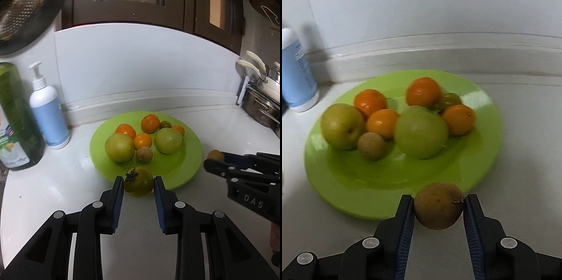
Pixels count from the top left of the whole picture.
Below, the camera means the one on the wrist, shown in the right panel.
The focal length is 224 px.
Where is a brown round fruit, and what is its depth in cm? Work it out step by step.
Location: (438, 205)
Edges: (433, 230), (443, 182)
Apparent span = √((443 - 433)² + (230 - 182)²) = 49 px
Real span ≈ 2.6 cm
Depth = focal length × real span / apparent span = 224 × 2.6 / 49 = 11.9 cm
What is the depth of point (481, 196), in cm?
19.1
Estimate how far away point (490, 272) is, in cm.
6.8
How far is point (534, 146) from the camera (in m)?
0.225
